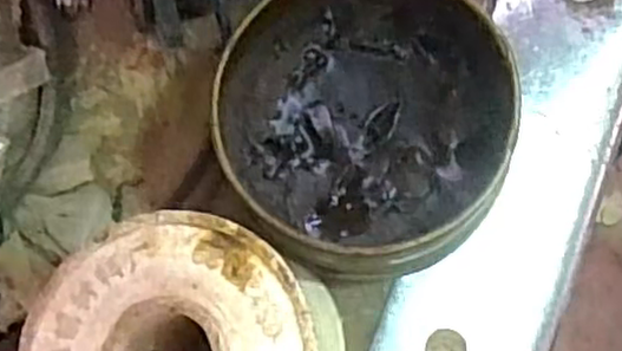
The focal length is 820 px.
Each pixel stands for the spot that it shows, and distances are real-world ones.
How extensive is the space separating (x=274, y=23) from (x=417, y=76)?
35 millimetres

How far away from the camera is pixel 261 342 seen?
5.90 inches

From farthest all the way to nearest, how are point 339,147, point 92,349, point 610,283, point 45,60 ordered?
point 610,283 → point 45,60 → point 339,147 → point 92,349

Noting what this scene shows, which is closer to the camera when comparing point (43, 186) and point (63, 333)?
point (63, 333)

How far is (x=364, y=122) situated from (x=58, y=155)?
79 millimetres

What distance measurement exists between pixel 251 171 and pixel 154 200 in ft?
0.12

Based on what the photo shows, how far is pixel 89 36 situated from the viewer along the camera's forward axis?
0.732 feet

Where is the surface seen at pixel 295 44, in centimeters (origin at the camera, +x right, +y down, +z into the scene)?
(-0.3, -3.0, 19.0)

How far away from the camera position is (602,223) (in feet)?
1.67

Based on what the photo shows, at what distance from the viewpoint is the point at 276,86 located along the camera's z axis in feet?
0.62

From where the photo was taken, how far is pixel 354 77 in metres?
0.19

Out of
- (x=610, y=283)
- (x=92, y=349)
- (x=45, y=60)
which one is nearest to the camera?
(x=92, y=349)

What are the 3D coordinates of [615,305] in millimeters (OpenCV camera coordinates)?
(189, 81, 496)

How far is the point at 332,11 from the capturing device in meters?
0.19

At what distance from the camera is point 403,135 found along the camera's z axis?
187mm

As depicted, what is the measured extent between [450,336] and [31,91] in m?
0.12

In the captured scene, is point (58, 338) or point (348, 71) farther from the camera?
point (348, 71)

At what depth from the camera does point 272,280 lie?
0.499ft

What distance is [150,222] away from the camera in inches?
6.21

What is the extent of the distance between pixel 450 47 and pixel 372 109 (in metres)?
0.02

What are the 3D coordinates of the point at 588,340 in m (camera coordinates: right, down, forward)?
(0.172, 0.102, 0.495)

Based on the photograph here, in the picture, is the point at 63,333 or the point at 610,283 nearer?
the point at 63,333
